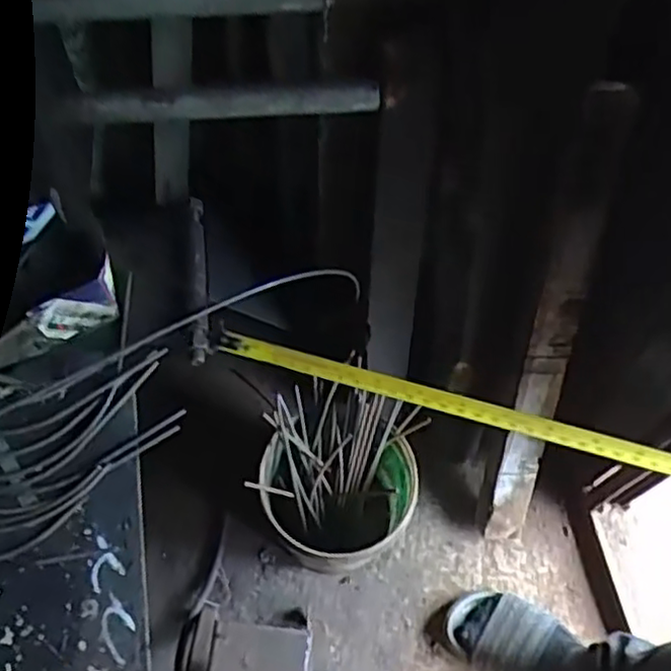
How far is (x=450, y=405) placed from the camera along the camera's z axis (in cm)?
39.9

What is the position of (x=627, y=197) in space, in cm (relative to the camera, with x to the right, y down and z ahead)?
(30.9, -14.6, 74.2)

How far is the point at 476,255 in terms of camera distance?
833 millimetres

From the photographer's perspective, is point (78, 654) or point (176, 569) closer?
point (78, 654)

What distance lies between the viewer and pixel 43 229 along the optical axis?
73.4 centimetres

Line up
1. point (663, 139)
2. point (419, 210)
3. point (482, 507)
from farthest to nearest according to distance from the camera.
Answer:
point (482, 507), point (419, 210), point (663, 139)

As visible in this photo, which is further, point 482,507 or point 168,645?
point 482,507

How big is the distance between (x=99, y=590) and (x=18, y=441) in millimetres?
166

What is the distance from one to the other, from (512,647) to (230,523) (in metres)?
0.410

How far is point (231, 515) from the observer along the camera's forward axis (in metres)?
1.003

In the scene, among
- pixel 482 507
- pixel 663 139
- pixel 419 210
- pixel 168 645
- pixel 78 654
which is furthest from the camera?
pixel 482 507

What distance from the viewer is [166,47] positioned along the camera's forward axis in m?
0.760

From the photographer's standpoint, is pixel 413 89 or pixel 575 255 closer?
pixel 413 89

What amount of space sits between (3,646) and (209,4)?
1.749 feet

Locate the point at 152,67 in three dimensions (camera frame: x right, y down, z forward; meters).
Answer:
(-0.203, -0.297, 0.780)

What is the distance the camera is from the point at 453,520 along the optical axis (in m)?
1.034

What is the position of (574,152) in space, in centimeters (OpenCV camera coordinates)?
(24.4, -18.7, 71.9)

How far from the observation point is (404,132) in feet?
2.416

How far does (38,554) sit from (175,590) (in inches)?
15.40

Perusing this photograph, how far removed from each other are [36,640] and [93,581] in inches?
2.44

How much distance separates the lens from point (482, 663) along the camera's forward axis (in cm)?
91.8

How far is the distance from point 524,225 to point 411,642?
22.49 inches

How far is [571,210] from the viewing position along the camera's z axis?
2.529 ft
